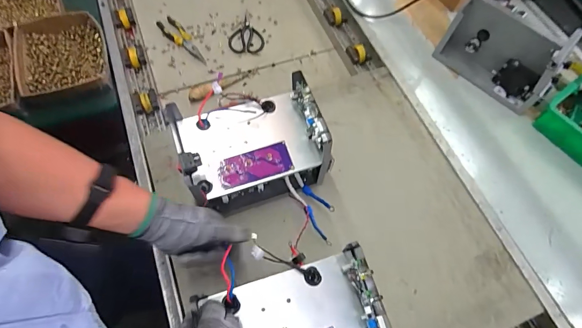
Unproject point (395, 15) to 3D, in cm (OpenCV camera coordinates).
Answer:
(28.5, -40.3, 92.6)

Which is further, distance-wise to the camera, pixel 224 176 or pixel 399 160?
pixel 399 160

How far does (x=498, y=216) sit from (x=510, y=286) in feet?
0.440

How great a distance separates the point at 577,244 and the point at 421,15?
2.170 ft

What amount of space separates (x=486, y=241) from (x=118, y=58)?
2.952 ft

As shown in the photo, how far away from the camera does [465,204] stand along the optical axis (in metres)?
0.698

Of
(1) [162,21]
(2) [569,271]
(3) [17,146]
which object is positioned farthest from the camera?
(1) [162,21]

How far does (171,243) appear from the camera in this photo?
473 millimetres

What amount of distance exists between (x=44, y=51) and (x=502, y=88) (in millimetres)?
1072

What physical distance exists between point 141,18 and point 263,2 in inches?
13.83

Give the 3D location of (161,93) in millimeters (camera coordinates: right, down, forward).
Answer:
(-324, -176, 847)

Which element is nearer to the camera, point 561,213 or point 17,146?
point 17,146

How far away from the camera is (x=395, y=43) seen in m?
0.899

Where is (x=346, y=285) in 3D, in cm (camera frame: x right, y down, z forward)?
(8.1, 17.6, 50.0)

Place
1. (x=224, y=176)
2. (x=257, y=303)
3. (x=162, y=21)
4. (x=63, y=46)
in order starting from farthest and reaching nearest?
1. (x=162, y=21)
2. (x=63, y=46)
3. (x=224, y=176)
4. (x=257, y=303)

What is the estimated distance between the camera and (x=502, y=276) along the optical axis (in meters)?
0.642

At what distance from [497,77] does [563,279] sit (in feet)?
1.478

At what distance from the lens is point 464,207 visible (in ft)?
2.276

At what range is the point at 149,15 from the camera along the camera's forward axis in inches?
37.72

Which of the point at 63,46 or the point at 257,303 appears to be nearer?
the point at 257,303

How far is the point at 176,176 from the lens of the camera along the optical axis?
683 millimetres

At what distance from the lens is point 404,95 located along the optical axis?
80.7 cm

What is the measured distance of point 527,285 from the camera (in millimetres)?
639
